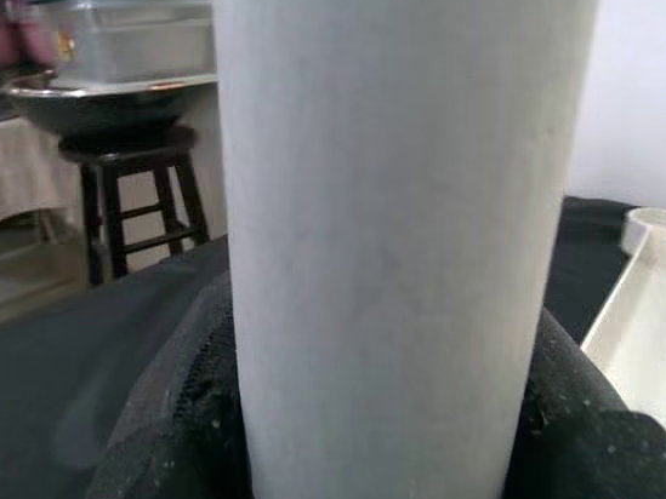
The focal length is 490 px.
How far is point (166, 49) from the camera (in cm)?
80.1
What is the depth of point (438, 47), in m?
0.045
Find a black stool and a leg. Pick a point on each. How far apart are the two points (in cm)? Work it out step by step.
Black stool: at (107, 159), depth ≈ 78.5 cm
Leg: at (187, 182), depth ≈ 91.0 cm
Offset in the image plane ≈ 10.1 cm
Depth offset = 91.0 − 78.5 = 12.5 cm
Total distance = √(offset in the image plane² + depth offset²) = √(10.1² + 12.5²) = 16.1 cm
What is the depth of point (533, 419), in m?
0.061
